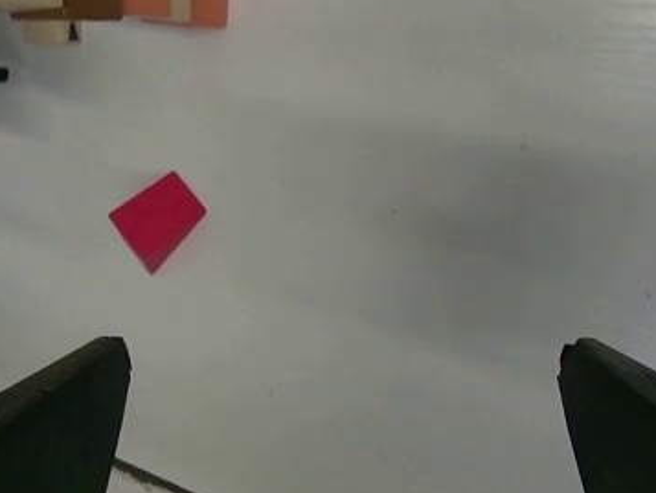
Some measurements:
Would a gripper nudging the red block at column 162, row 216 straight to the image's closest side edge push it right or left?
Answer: Left
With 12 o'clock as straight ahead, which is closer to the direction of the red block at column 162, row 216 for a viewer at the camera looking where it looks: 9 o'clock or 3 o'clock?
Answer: 9 o'clock
